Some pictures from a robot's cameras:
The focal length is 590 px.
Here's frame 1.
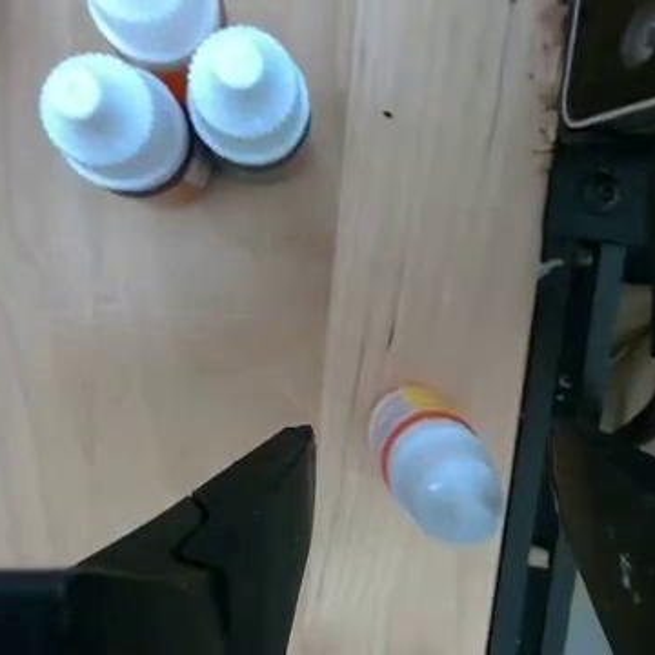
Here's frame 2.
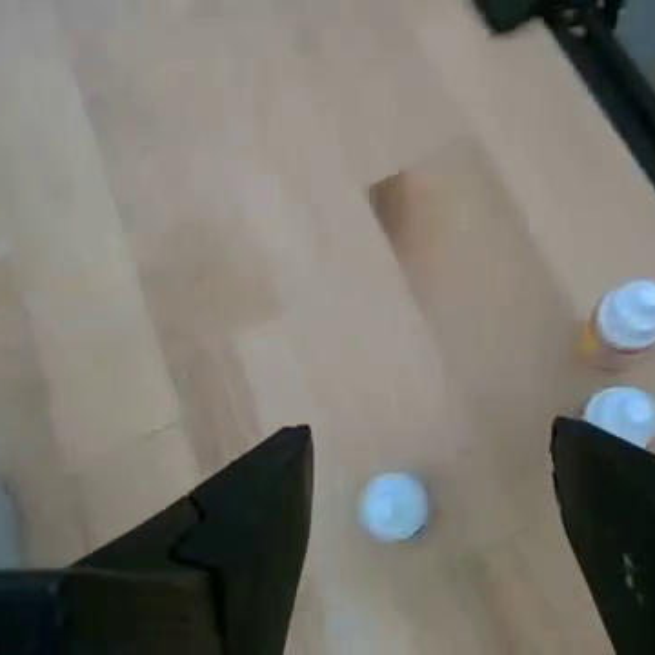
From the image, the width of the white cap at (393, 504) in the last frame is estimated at 18 mm.
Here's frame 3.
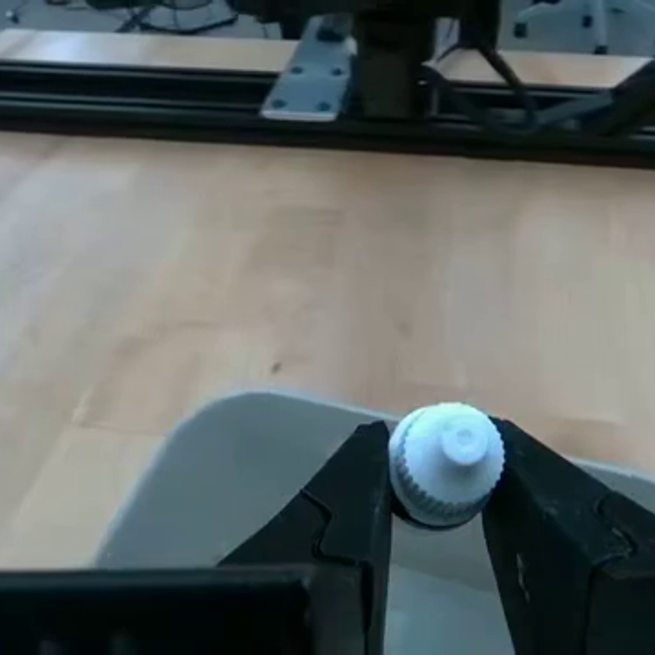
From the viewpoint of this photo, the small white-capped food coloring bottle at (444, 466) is 82 mm away.
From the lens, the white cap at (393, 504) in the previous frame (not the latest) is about 149 mm away.
